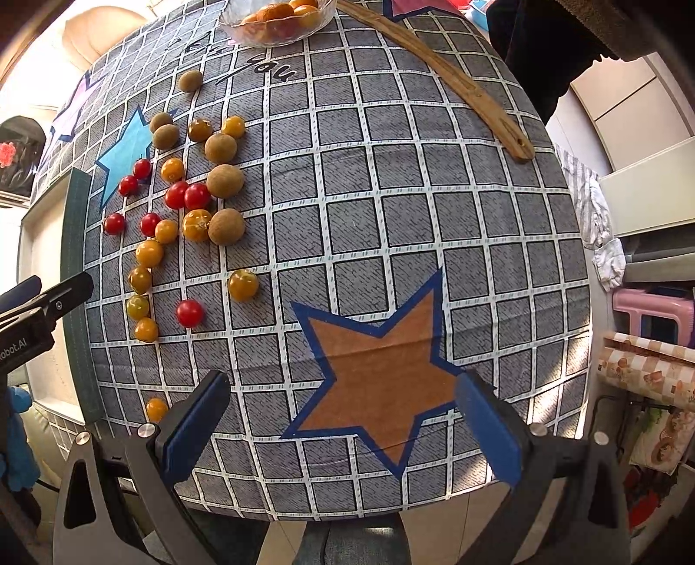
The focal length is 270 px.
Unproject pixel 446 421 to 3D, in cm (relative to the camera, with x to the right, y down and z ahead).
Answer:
(8.2, 9.7, 18.1)

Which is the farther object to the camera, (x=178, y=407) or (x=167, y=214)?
(x=167, y=214)

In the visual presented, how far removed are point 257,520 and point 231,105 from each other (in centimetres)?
39.5

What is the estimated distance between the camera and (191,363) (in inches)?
7.43

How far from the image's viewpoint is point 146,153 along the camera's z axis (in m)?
0.190

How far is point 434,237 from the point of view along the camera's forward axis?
18.2 cm

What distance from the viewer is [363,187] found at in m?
0.184

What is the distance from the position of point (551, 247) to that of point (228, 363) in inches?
11.17

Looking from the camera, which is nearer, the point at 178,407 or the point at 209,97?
the point at 178,407

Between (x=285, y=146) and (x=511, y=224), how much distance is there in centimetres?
19.1

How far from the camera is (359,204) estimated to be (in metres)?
0.184

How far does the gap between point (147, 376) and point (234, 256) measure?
0.143m

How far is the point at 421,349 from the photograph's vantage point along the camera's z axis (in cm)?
18.3

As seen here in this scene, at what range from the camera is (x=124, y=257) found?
190 mm

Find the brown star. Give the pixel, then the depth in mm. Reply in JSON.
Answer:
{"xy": [382, 378], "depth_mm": 184}

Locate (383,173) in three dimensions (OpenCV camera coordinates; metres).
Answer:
(0.032, -0.092, 0.183)

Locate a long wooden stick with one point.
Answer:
(439, 72)

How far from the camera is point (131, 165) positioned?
19.0cm

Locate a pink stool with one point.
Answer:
(652,313)
